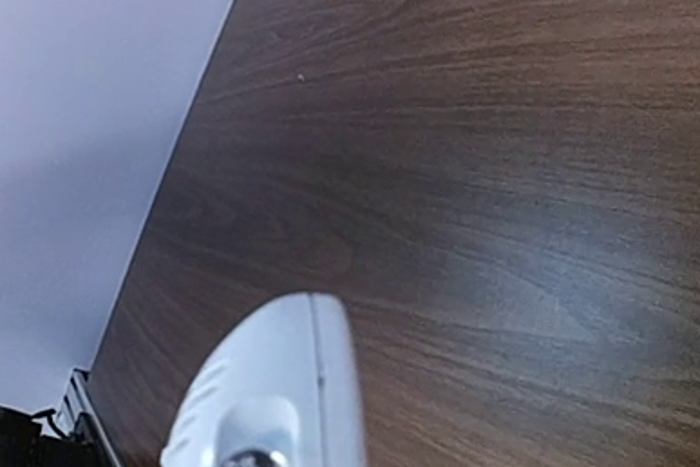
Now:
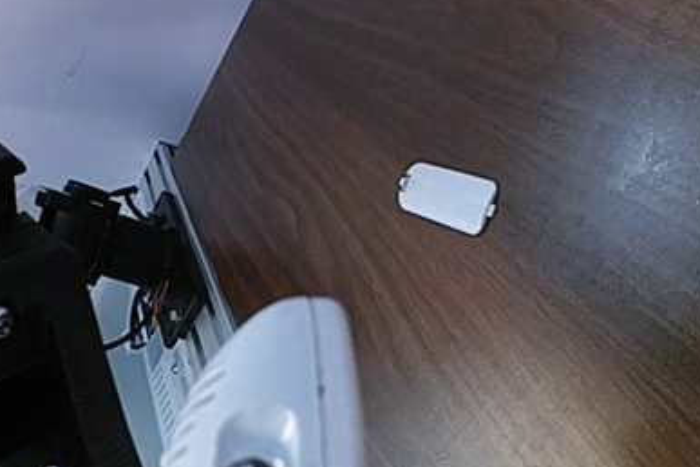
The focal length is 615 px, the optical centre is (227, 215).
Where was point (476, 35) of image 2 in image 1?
[297, 255]
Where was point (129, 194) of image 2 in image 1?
[49, 416]
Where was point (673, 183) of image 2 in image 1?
[432, 343]
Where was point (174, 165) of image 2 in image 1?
[88, 388]
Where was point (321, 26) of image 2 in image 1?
[191, 258]
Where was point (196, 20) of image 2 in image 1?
[93, 259]
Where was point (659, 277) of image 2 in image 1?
[430, 413]
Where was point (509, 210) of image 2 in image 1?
hidden
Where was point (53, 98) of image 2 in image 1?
out of view
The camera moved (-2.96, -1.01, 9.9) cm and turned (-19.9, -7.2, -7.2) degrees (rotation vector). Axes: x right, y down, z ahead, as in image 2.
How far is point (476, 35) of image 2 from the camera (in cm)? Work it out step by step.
Match in image 1: (297, 255)
Lens distortion: too large to triangulate
Estimated depth ≈ 31.5 cm
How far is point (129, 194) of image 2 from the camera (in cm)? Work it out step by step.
Match in image 1: (49, 416)
Lens distortion: too large to triangulate
Estimated depth ≈ 72.0 cm
